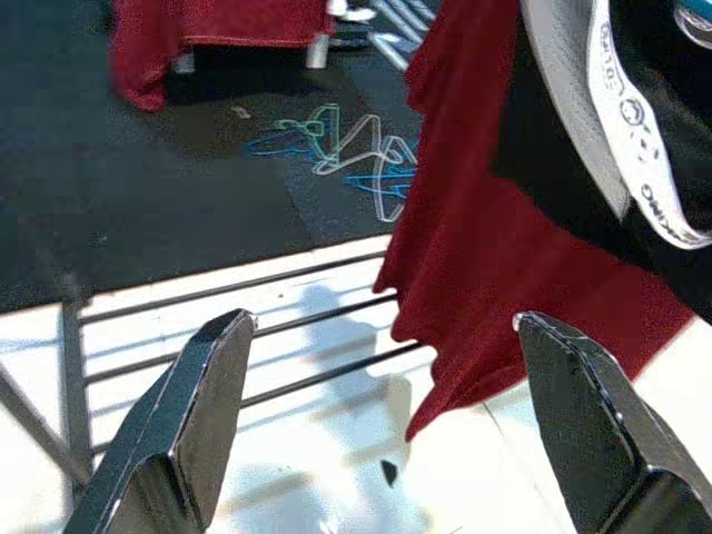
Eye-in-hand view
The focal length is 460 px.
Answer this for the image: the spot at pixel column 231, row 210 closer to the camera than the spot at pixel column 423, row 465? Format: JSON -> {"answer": false}
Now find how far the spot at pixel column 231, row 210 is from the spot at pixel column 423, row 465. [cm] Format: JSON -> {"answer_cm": 66.2}
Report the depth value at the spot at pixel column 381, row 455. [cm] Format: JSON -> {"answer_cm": 75.4}
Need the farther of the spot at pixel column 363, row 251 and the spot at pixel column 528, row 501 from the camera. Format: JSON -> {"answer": "spot at pixel column 363, row 251"}
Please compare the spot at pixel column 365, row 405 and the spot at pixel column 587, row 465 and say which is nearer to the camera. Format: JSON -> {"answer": "spot at pixel column 587, row 465"}
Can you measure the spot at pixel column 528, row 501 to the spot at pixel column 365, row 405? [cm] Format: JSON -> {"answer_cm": 31.5}
